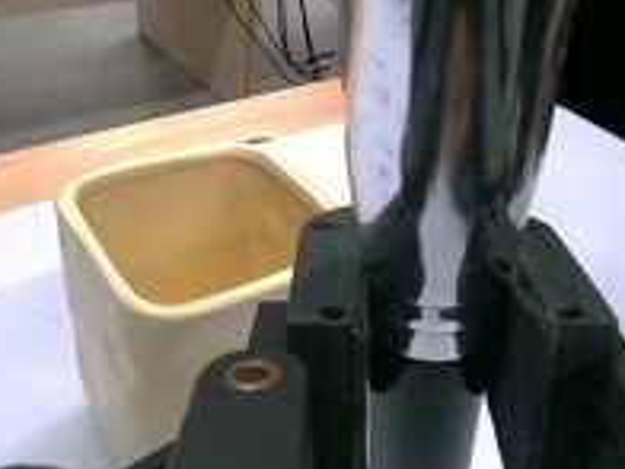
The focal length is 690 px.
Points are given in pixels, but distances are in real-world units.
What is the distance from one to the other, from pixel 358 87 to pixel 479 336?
3.7 centimetres

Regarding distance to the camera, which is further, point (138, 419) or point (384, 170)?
point (138, 419)

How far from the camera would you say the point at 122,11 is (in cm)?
229.7

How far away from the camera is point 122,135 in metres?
0.515

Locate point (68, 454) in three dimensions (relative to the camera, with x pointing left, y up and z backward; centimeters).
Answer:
(9.6, -8.7, -27.9)

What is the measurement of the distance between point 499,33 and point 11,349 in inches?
12.15

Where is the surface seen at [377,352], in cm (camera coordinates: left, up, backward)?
(-0.9, -1.6, -9.3)

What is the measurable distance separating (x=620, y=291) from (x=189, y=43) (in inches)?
67.14

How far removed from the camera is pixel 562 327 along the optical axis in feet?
0.240

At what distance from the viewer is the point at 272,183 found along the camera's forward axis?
265 millimetres

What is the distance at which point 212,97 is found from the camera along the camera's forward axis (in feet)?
6.102

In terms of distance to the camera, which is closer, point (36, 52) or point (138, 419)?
point (138, 419)

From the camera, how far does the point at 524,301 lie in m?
0.081

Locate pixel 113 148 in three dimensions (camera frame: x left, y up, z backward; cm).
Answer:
(14.1, 6.1, -50.0)

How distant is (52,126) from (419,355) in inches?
67.81

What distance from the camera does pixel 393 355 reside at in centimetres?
9.0

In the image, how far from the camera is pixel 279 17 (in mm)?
1981

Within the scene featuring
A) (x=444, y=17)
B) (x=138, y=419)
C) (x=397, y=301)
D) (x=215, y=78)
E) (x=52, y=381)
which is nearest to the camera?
(x=444, y=17)

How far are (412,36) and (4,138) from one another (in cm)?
171.1

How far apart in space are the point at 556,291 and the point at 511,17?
3.4cm

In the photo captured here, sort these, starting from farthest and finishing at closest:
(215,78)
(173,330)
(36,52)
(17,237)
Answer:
(36,52) > (215,78) > (17,237) > (173,330)

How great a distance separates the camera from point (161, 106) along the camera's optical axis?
1796mm

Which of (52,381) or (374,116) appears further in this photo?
(52,381)
